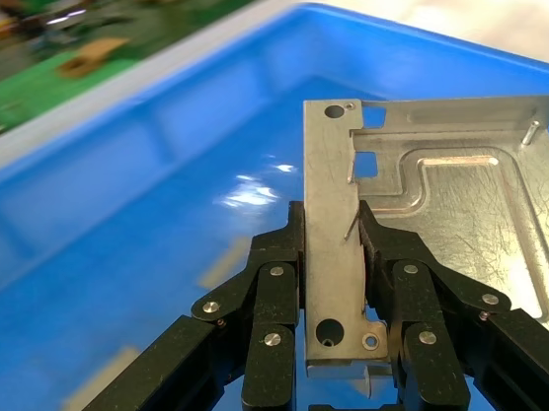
Operator: Distance from camera: which is greater, the spot at pixel 463,47 or the spot at pixel 268,256?
a: the spot at pixel 463,47 b: the spot at pixel 268,256
Robot: a
Operator: Distance from camera: which is greater, the spot at pixel 431,352 or the spot at pixel 333,329?
a: the spot at pixel 431,352 b: the spot at pixel 333,329
Robot: b
Operator: Distance from camera: which is greater, the spot at pixel 326,283 or the spot at pixel 264,296?
a: the spot at pixel 264,296 b: the spot at pixel 326,283
Robot: b
Operator: What's the camera depth reading for the spot at pixel 519,396?
a: 0.049m b: 0.092m
Robot: b
